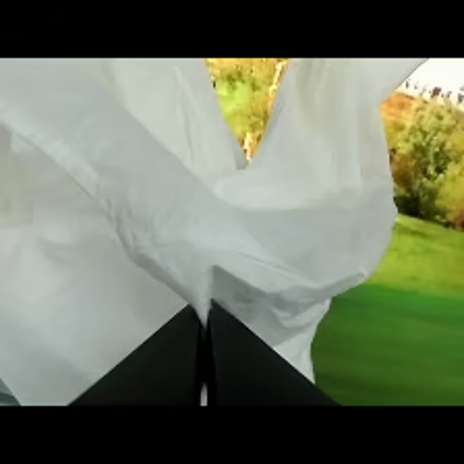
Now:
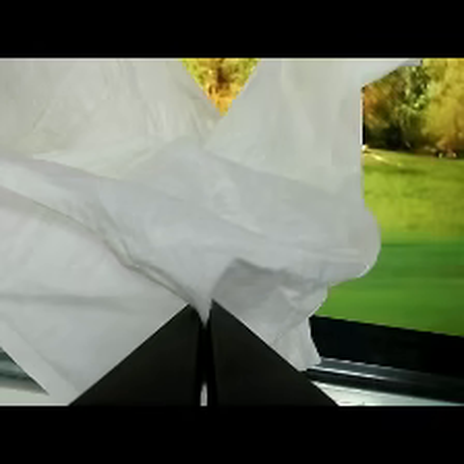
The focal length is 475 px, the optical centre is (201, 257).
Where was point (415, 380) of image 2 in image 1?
out of view
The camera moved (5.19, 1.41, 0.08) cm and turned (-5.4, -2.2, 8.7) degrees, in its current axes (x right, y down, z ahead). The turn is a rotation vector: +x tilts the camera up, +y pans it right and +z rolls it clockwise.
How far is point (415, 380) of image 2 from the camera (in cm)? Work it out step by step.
Match in image 1: out of view, so can't triangulate
Depth ≈ 40.4 cm
